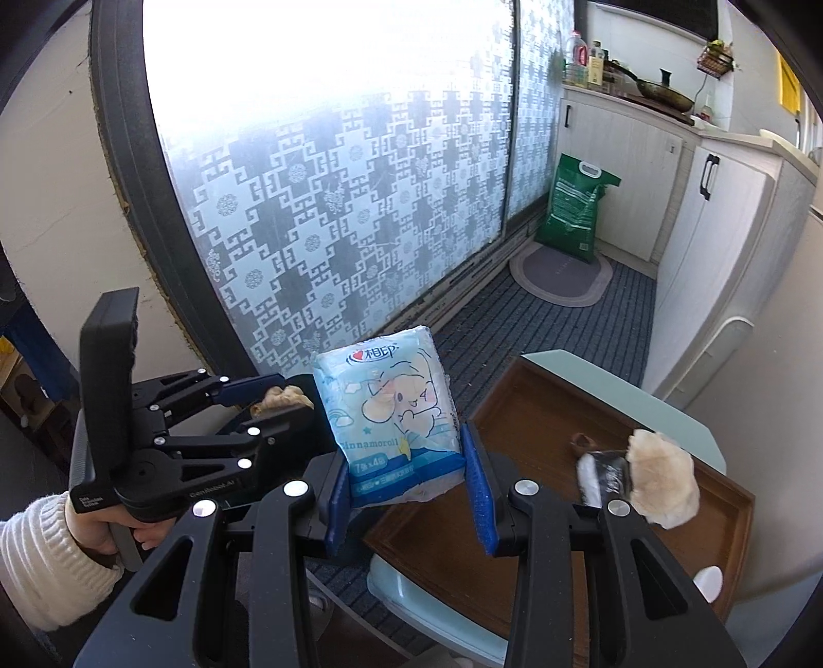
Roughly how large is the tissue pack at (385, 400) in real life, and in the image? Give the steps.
Real span ≈ 6.3 cm
Edges: (369, 340), (414, 500)
Span in the image = √((414 − 369)² + (500 − 340)²) = 166 px
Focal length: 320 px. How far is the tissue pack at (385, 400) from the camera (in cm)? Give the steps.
Distance = focal length × real span / span in the image = 320 × 6.3 / 166 = 12.1 cm
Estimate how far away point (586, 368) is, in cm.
26.5
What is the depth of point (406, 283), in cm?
71.7
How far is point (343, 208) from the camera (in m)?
0.469
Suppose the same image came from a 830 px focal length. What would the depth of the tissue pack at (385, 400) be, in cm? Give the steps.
Distance = focal length × real span / span in the image = 830 × 6.3 / 166 = 31.5 cm
